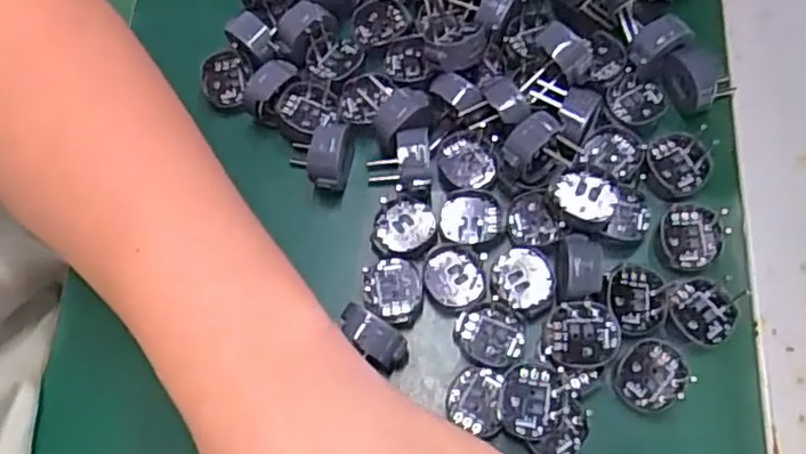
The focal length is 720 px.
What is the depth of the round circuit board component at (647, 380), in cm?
28.3
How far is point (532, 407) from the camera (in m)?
0.268
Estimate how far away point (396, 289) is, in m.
0.299
